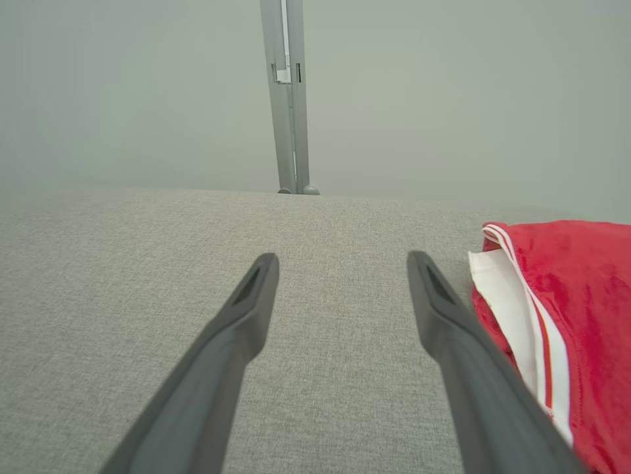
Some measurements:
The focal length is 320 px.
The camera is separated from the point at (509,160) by 662mm.
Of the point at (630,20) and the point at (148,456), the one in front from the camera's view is the point at (148,456).
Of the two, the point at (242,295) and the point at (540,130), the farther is the point at (540,130).
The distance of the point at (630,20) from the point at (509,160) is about 295mm.
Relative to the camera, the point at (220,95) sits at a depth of 687mm.
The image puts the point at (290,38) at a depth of 613mm.
